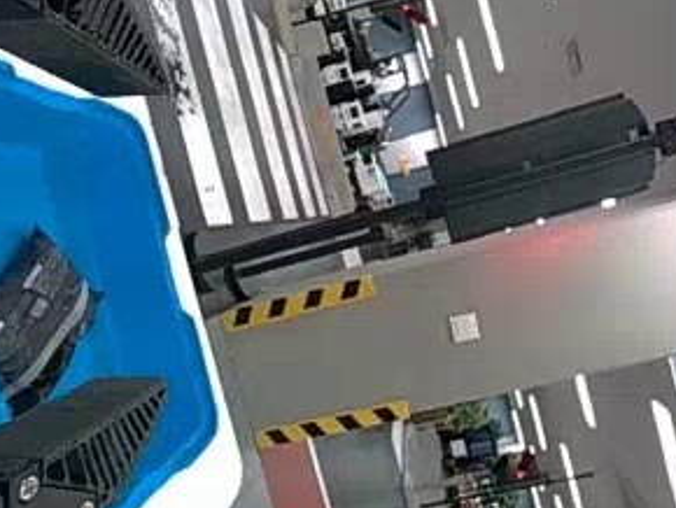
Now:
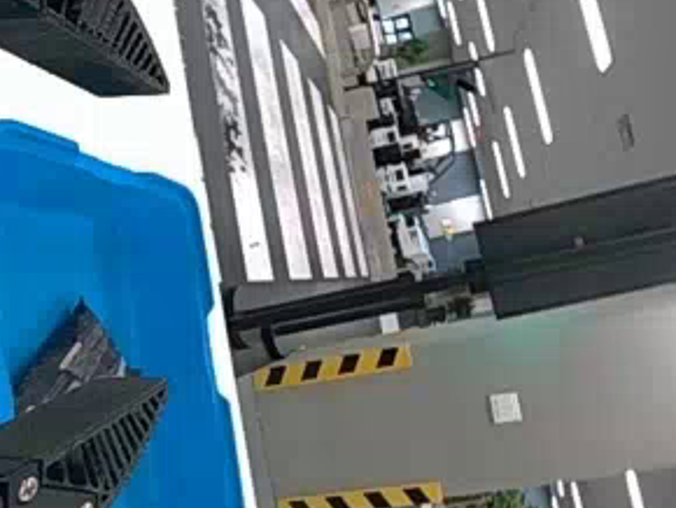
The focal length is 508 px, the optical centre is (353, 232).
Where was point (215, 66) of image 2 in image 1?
[151, 1]
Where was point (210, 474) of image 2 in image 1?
[182, 383]
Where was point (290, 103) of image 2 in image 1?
[235, 40]
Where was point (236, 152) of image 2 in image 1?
[183, 94]
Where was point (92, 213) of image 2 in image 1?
[37, 143]
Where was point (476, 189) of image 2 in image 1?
[432, 123]
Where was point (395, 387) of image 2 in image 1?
[359, 318]
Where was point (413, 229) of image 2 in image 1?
[371, 166]
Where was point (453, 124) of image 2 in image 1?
[406, 58]
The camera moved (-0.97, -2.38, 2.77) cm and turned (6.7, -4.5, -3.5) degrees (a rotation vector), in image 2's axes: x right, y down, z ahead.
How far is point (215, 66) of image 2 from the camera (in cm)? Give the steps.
Same point in image 1: (151, 1)
Lens distortion: small
With the camera's turn undone = (151, 1) rotated by (-6.7, 4.5, 3.5) degrees = (215, 65)
Disparity in y = 65 - 66 = -1 px, too small to triangulate
Depth ≈ 288.4 cm
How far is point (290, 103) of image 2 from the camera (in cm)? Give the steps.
Same point in image 1: (235, 40)
Lens distortion: small
With the camera's turn undone = (235, 40) rotated by (-6.7, 4.5, 3.5) degrees = (289, 102)
Disparity in x = 289 - 290 = -1 px, too small to triangulate
Depth ≈ 434.3 cm
